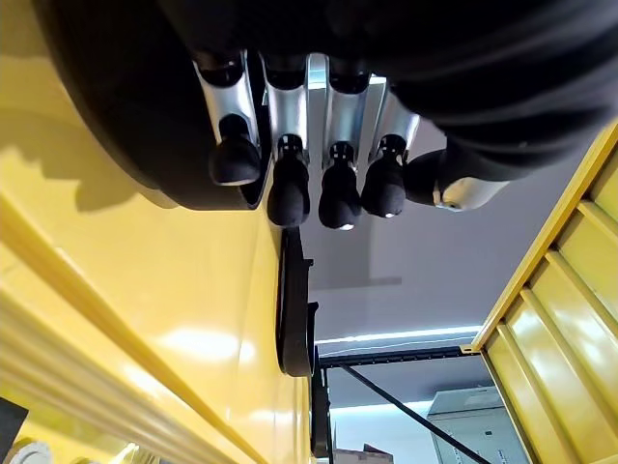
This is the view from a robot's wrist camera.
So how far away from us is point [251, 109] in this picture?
9.1 cm
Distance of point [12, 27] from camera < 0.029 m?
no
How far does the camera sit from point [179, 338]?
12.4 cm
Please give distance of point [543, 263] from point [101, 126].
103.5 cm
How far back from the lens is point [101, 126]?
9.2 cm
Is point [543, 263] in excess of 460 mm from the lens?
yes
